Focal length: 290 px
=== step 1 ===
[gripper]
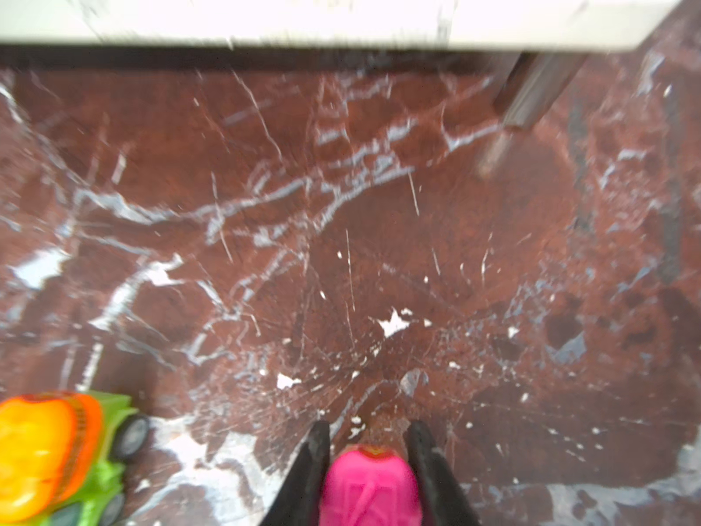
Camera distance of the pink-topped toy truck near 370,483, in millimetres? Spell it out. Seventy-one millimetres.
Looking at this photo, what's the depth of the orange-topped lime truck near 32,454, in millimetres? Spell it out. Eighty-seven millimetres.
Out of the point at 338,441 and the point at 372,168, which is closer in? The point at 338,441.
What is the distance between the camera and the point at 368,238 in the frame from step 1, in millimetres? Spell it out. One hundred thirty-eight millimetres.
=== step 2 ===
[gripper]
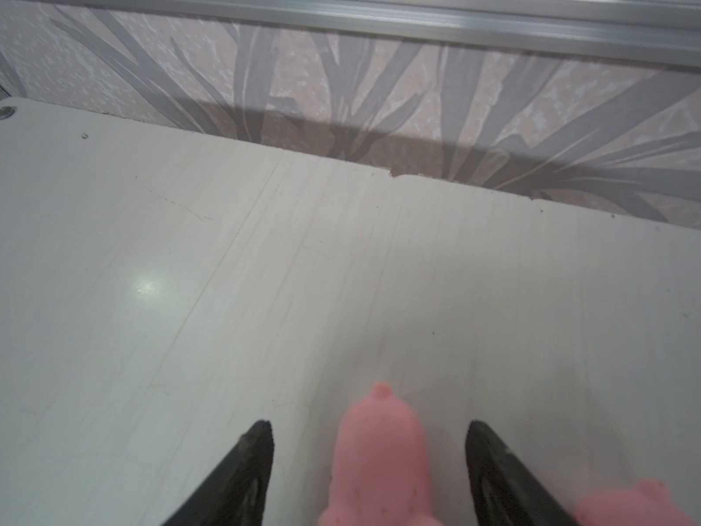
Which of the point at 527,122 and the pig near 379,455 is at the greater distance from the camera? The point at 527,122.
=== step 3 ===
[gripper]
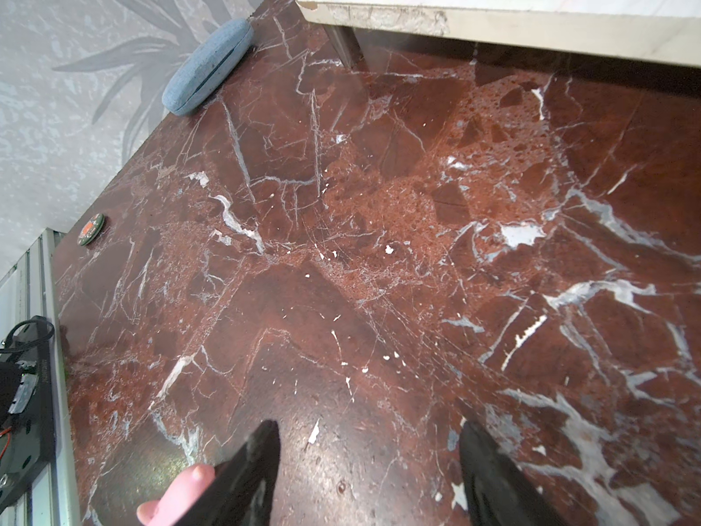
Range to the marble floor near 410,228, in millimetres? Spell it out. One hundred ninety-six millimetres.
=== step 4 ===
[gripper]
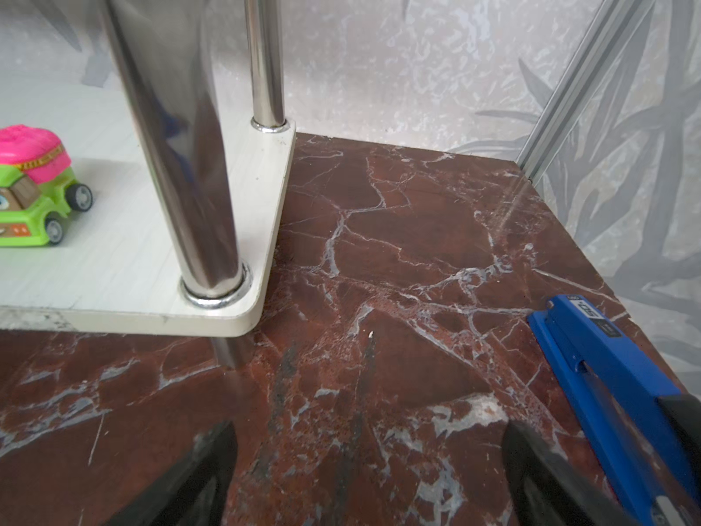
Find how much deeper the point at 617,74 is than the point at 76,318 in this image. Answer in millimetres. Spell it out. Two hundred ten millimetres.
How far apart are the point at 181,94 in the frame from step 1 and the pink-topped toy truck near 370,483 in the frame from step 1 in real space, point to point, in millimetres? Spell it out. One hundred eighty-four millimetres.
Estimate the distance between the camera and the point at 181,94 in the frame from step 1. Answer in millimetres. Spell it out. One hundred sixty millimetres.
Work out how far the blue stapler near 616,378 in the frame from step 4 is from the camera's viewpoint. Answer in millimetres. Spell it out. One hundred seventy millimetres.
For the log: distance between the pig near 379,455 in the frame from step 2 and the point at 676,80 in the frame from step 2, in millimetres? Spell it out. Three hundred twenty-eight millimetres.
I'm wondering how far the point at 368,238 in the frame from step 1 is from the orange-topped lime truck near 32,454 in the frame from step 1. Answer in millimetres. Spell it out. One hundred twenty-five millimetres.
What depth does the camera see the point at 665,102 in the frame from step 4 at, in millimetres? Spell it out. Two hundred ninety millimetres.
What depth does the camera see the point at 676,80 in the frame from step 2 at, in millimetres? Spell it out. Two hundred fourteen millimetres.
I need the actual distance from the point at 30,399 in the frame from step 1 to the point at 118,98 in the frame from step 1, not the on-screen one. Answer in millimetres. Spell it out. One hundred thirty-eight millimetres.
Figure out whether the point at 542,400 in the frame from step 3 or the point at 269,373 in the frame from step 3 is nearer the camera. The point at 542,400 in the frame from step 3.
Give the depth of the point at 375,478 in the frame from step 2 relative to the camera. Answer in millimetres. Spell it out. Eighty millimetres.
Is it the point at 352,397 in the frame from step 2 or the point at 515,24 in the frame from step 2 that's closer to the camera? The point at 352,397 in the frame from step 2.
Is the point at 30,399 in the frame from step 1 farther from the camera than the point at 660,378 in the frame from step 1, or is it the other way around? The point at 660,378 in the frame from step 1.
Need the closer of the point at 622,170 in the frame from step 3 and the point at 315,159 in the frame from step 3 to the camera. The point at 622,170 in the frame from step 3.
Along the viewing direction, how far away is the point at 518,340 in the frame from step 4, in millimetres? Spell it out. Two hundred twenty-four millimetres.
